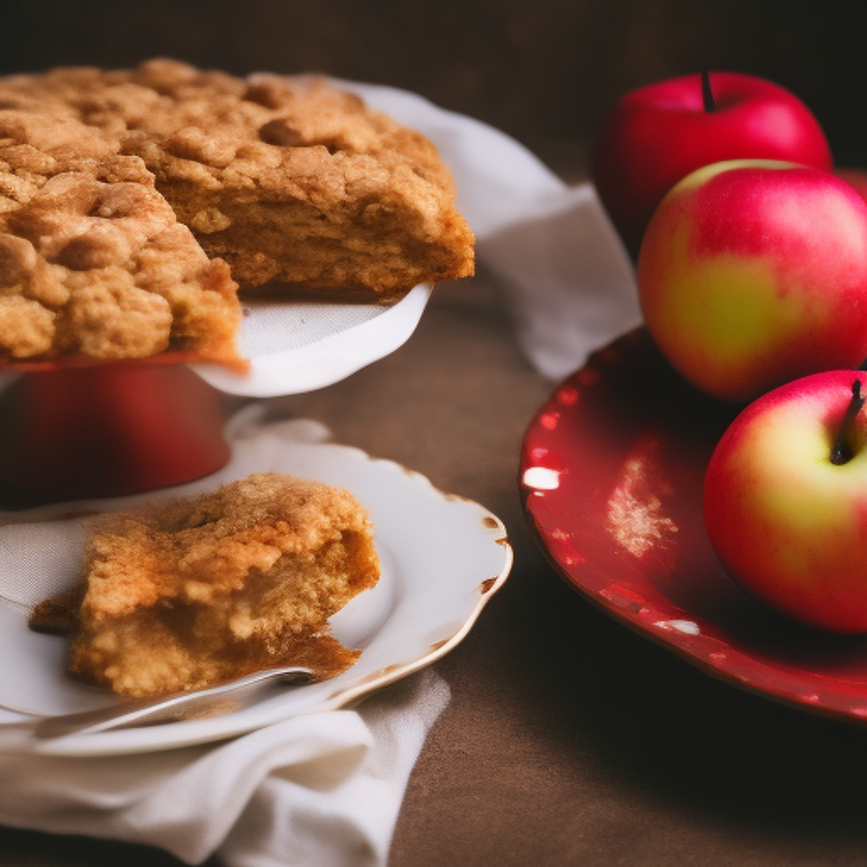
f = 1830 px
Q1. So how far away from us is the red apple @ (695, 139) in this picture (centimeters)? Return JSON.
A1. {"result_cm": 69.8}

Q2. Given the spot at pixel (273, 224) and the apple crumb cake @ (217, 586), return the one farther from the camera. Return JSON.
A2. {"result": "spot at pixel (273, 224)"}

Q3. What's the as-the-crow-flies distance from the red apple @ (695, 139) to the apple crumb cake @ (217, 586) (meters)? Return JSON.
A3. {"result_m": 0.300}

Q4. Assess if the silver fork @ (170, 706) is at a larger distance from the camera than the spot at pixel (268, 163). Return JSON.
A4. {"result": false}

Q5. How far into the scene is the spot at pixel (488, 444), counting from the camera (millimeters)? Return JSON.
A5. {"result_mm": 689}

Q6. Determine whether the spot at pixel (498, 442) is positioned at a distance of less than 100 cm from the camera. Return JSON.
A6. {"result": true}

